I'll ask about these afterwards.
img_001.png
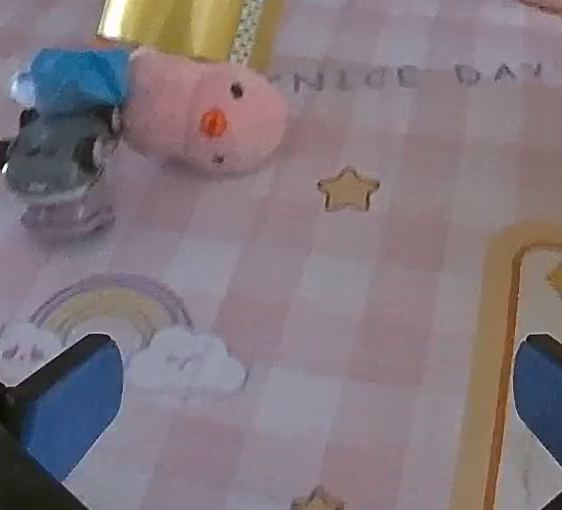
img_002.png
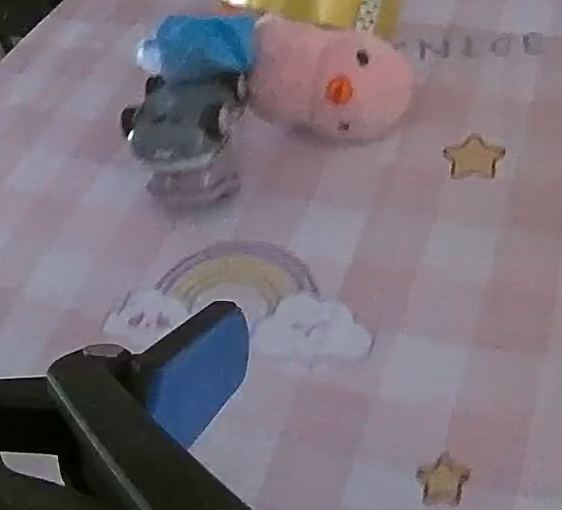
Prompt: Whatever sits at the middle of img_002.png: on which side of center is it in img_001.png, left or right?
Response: Left.

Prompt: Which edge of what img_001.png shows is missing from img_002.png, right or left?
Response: Right.

